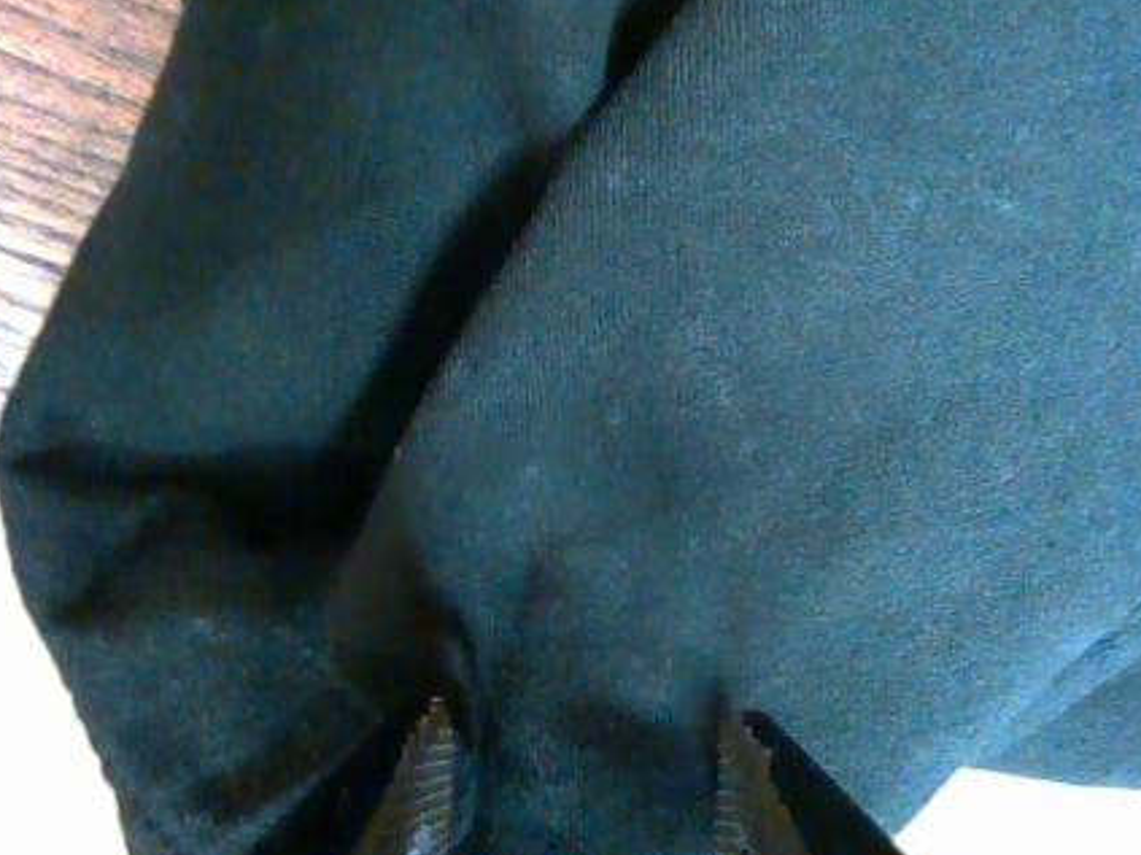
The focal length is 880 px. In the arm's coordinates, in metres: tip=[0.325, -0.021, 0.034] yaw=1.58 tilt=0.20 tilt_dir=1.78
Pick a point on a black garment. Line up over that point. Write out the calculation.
Black garment: at (799, 351)
Where the gripper would land: (575, 713)
Error right in the picture ≈ 0.025 m
Error up in the picture ≈ 0.040 m
Picture right, in the arm's axes = (cos(yaw), sin(yaw)) = (cos(1.58), sin(1.58)) = (-0.009, 1.000)
Picture up, in the arm's axes = (-sin(yaw), cos(yaw)) = (-1.000, -0.009)
Move = error right × picture right + error up × picture up = 0.025 × (-0.009, 1.000) + 0.040 × (-1.000, -0.009) = (-0.040, 0.025) m
Goal = tip + move = (0.325, -0.021) + (-0.040, 0.025) = (0.285, 0.004) m
Length of the move = √((-0.040)² + 0.025²) = 0.047 m
Lined up already (within 0.02 m)? 0.047 ≥ 0.02, so no
